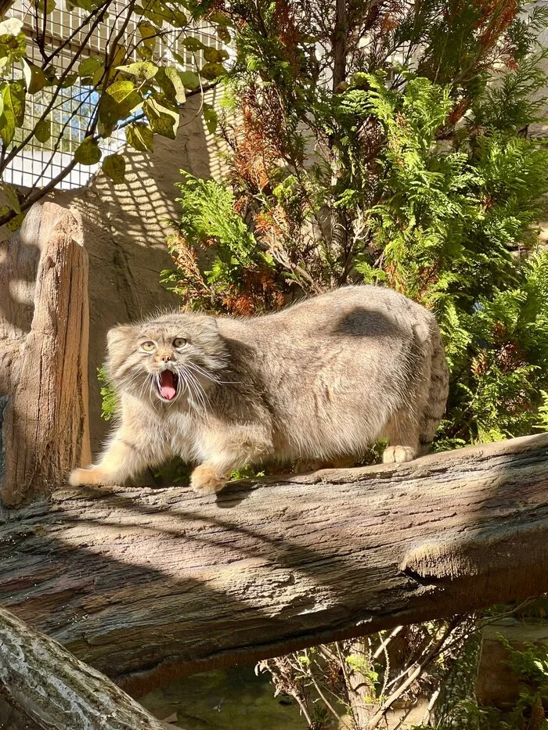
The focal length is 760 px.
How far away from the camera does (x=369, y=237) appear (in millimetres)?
5199

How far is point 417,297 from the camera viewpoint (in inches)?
180

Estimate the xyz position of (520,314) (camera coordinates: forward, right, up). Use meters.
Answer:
(4.59, 1.49, 0.30)

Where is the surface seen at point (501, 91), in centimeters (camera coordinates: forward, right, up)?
(570, 171, 206)

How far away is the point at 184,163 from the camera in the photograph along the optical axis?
7.31m

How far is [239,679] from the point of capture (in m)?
6.90

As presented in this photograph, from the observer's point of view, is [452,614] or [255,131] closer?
[452,614]

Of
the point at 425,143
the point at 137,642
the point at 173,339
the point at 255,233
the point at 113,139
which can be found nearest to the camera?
the point at 137,642

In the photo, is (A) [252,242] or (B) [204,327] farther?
(A) [252,242]

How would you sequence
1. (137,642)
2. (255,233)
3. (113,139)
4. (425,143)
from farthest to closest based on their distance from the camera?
(113,139)
(255,233)
(425,143)
(137,642)

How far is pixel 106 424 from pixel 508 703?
3.87 metres

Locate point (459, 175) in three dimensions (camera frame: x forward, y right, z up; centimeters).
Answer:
(464, 113, 116)

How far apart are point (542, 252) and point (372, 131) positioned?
138 centimetres

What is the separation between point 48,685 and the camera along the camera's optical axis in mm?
1514

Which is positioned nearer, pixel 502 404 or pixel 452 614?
pixel 452 614

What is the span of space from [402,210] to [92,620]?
126 inches

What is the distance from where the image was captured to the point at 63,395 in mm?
3035

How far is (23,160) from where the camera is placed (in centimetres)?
623

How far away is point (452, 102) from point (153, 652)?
397 centimetres

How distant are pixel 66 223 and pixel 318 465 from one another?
1781 mm

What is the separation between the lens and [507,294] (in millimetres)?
4586

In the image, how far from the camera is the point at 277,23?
4.97 metres

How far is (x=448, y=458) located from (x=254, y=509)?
86 cm
